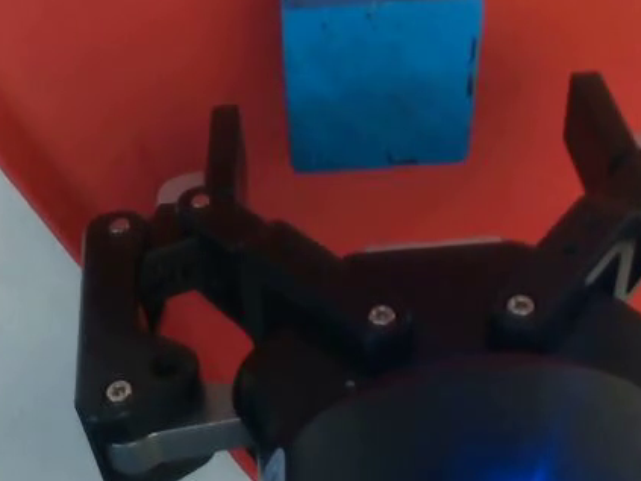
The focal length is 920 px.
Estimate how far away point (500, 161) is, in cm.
31.5
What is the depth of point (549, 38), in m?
0.286
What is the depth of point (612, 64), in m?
0.292
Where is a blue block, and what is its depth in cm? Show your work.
Location: (382, 0)
Edge pixels: (283, 52), (480, 39)
Size in the image = √((480 - 283)² + (52 - 39)²) = 197 px
Real size ≈ 4.7 cm
Distance = focal length × real size / size in the image = 920 × 4.7 / 197 = 21.9 cm
